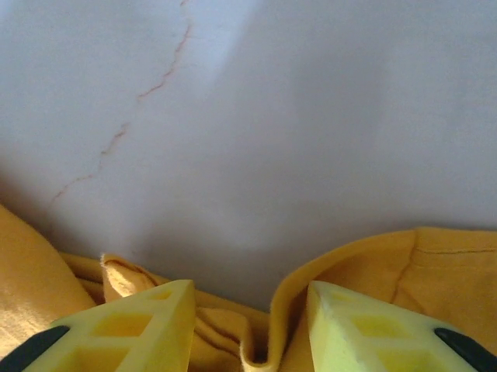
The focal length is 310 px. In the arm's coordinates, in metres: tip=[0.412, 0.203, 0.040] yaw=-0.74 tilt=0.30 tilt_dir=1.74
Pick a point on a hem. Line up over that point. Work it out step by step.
Hem: at (280, 310)
Going straight down, the gripper lands at: (266, 256)
Error right in the picture ~ 0.008 m
Error up in the picture ~ -0.006 m
Picture right, in the arm's axes = (cos(yaw), sin(yaw)) = (cos(-0.74), sin(-0.74)) = (0.738, -0.674)
Picture up, in the arm's axes = (-sin(yaw), cos(yaw)) = (0.674, 0.738)
Move = error right * picture right + error up * picture up = 0.008 * (0.738, -0.674) + (-0.006) * (0.674, 0.738) = (0.002, -0.010) m
Goal = tip + move = (0.412, 0.203) + (0.002, -0.010) = (0.414, 0.193) m
Length of the move = sqrt(0.002**2 + (-0.010)**2) = 0.010 m
Already lined up (within 0.02 m)? 0.010 < 0.02, so yes
